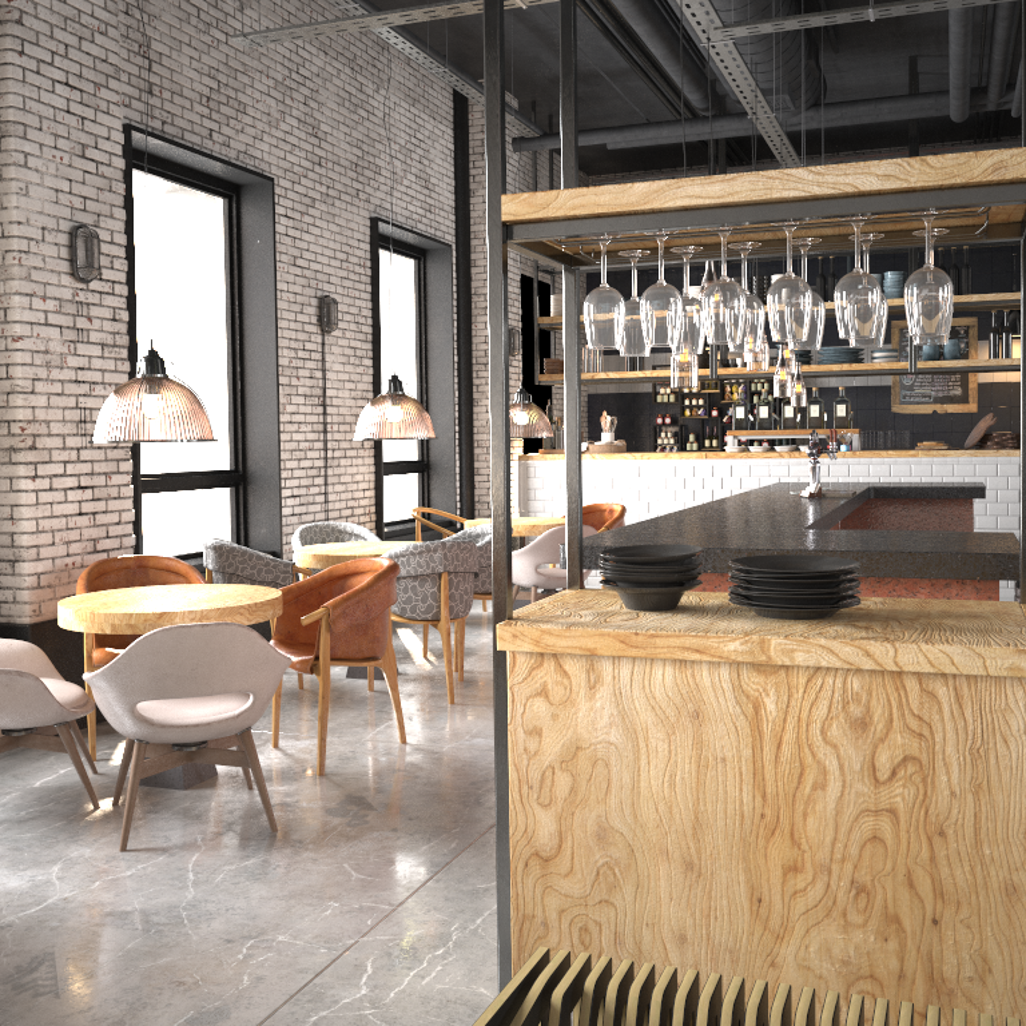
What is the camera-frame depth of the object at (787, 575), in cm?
281.5
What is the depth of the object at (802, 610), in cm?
281.6
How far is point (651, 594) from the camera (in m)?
2.92
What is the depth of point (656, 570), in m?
2.92
